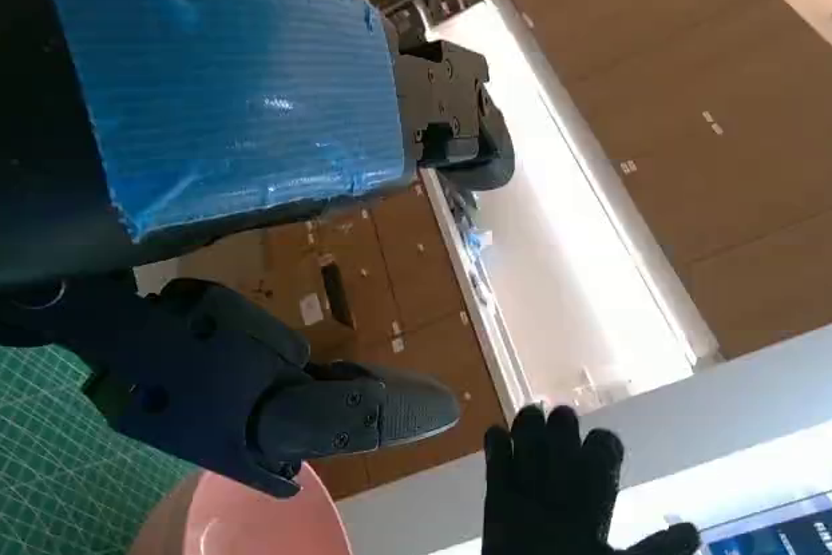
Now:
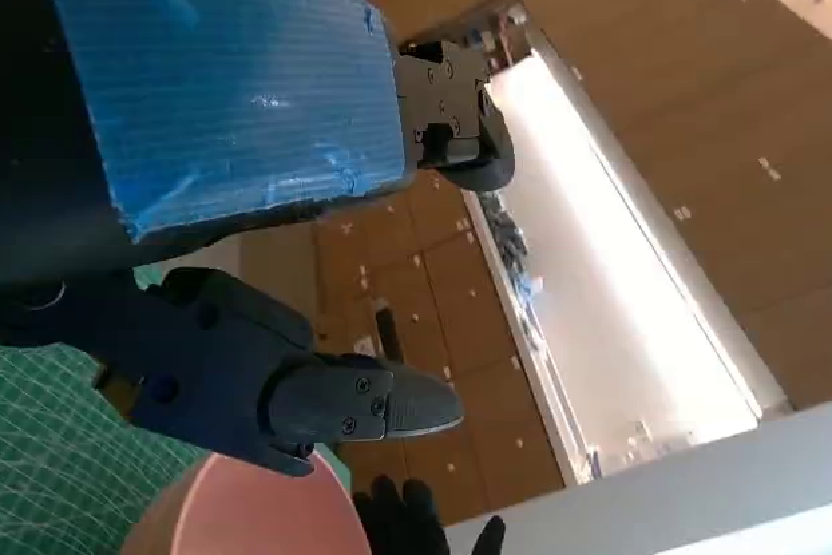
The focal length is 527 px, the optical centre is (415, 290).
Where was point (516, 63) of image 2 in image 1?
[468, 8]
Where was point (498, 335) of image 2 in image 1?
[446, 289]
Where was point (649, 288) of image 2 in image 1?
[595, 241]
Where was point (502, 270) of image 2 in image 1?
[451, 225]
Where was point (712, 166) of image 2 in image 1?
[658, 119]
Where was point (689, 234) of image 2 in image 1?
[634, 188]
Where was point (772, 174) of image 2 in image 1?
[715, 129]
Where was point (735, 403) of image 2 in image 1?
[671, 352]
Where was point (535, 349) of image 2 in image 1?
[484, 303]
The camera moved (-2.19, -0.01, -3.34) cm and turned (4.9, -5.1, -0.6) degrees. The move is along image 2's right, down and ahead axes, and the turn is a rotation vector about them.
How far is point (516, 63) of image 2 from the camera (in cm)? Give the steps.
Same point in image 1: (468, 8)
Lens distortion: small
Corrected for the turn = (468, 8) rotated by (-4.9, 5.1, 0.6) degrees = (515, 61)
Shift in y = 61 − 63 = -2 px, too small to triangulate
Depth by eye ≈ 342.1 cm
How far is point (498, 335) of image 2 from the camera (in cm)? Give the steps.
Same point in image 1: (446, 289)
Lens distortion: small
Corrected for the turn = (446, 289) rotated by (-4.9, 5.1, 0.6) degrees = (493, 335)
Shift in x = 493 − 498 = -5 px, too small to triangulate
Depth by eye ≈ 199.0 cm
